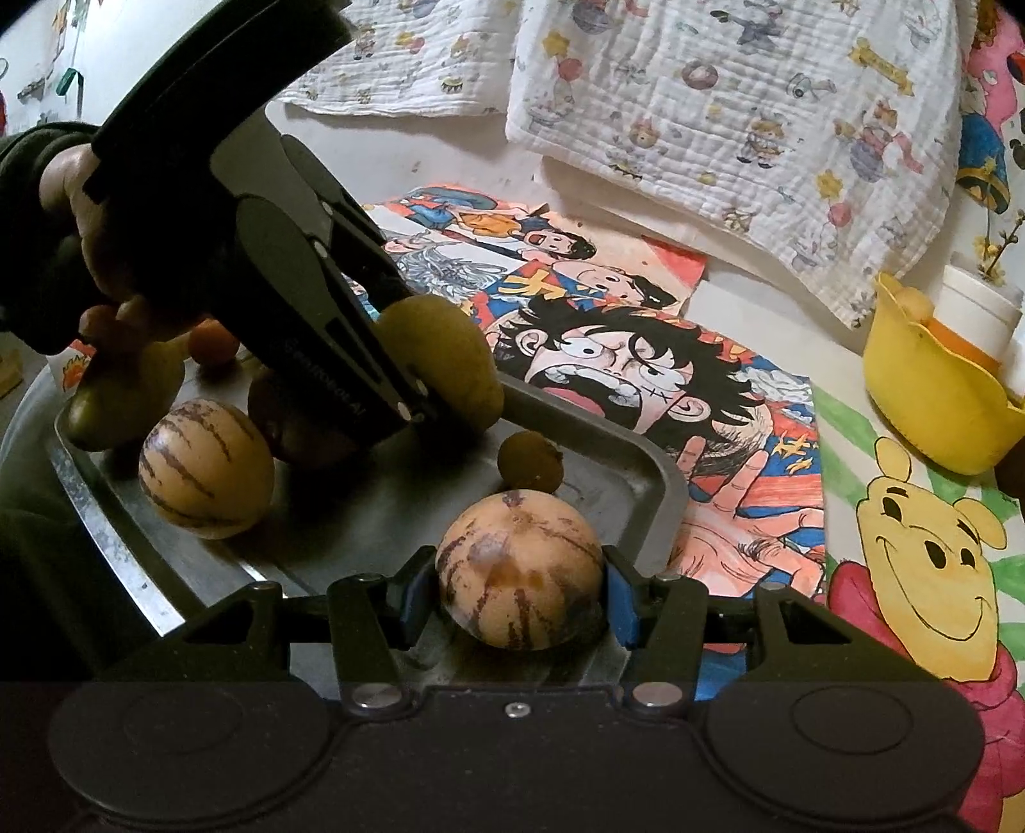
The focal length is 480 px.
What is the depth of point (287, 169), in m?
0.138
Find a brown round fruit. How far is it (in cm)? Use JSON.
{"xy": [521, 562], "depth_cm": 11.4}
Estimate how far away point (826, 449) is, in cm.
27.4
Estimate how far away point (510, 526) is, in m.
0.119
